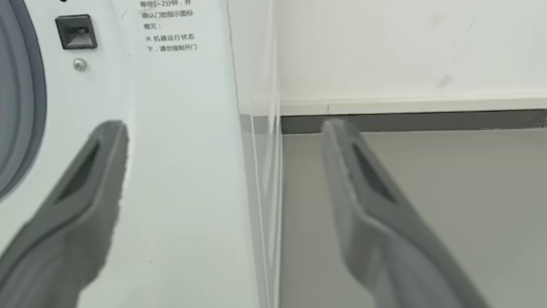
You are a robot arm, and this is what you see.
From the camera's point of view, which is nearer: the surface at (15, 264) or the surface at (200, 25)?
The surface at (15, 264)
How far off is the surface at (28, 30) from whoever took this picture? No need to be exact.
Around 296 millimetres
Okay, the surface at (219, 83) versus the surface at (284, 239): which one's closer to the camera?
The surface at (219, 83)
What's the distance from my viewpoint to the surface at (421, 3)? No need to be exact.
Around 852 millimetres
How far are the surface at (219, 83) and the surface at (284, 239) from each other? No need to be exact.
Around 549 millimetres
